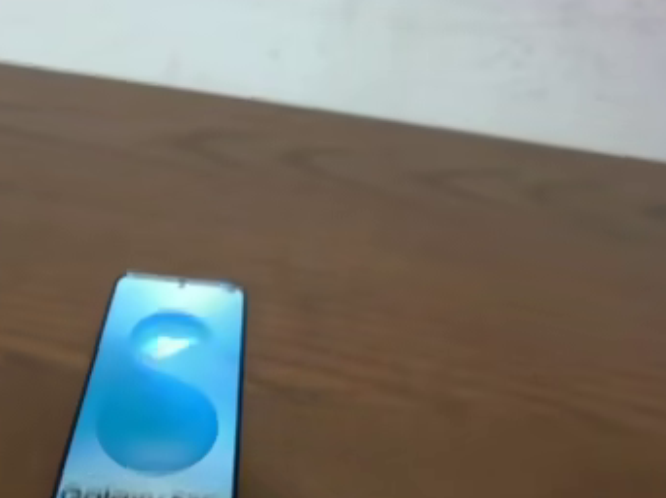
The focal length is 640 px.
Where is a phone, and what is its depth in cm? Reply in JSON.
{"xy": [145, 491], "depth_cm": 26.3}
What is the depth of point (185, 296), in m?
0.35
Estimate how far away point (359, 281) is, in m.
0.40
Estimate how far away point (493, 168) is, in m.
0.55
